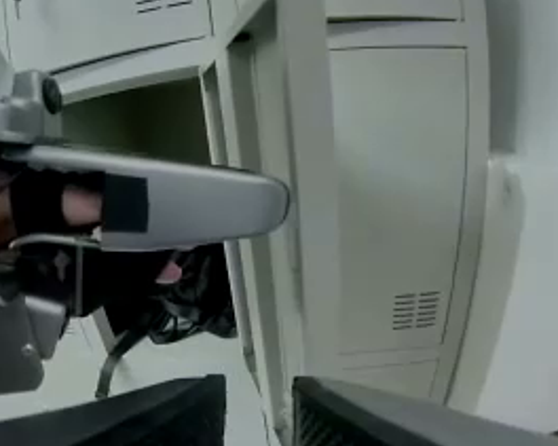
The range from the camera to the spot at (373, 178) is 14.6 inches.
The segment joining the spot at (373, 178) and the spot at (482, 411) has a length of 15.8 inches.
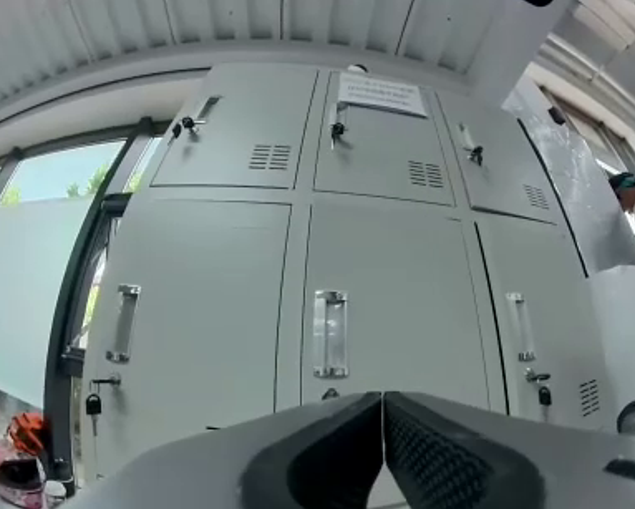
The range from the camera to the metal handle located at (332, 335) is 11.8 inches.
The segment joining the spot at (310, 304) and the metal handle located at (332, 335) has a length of 2.0 inches.
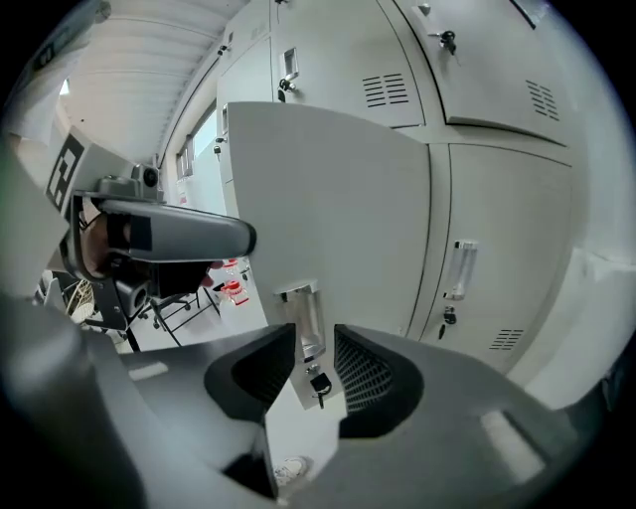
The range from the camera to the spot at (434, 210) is 7.3 inches.
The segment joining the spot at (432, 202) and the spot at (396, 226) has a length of 3.8 inches.
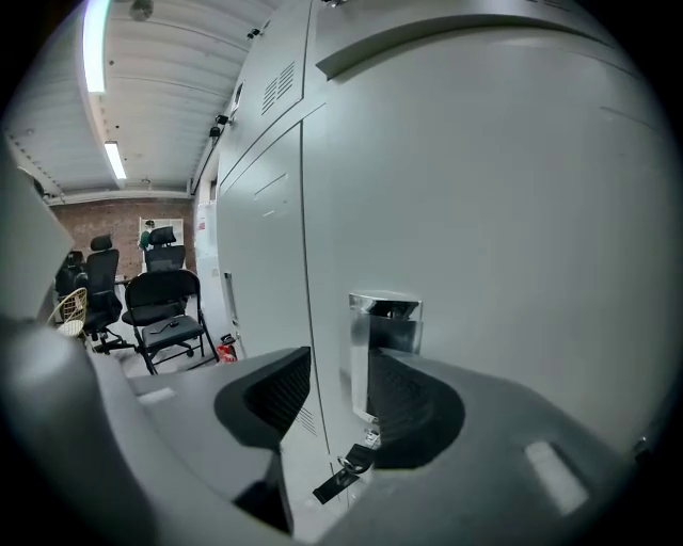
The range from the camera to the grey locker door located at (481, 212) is 2.2 inches.
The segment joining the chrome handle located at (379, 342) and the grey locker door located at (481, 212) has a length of 3.5 inches.
